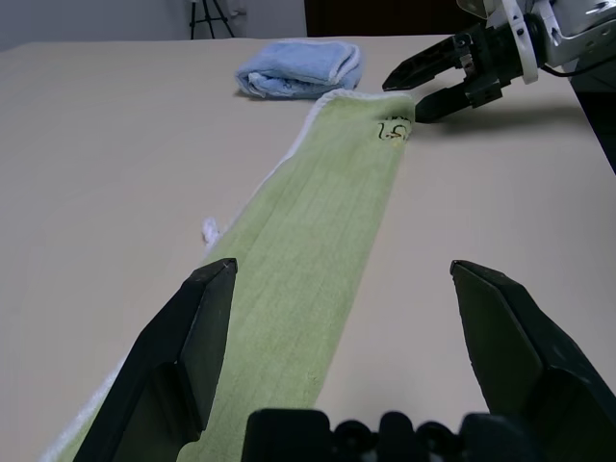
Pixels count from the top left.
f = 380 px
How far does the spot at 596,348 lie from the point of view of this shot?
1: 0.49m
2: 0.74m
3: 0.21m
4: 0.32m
3
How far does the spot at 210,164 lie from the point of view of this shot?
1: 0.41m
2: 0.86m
1
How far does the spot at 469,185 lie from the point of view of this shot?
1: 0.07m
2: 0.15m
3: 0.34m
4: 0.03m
3
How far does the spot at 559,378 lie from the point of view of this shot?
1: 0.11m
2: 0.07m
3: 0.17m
2
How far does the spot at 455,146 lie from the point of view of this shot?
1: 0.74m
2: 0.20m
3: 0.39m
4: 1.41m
3
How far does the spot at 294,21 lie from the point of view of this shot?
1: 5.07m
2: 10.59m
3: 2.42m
3
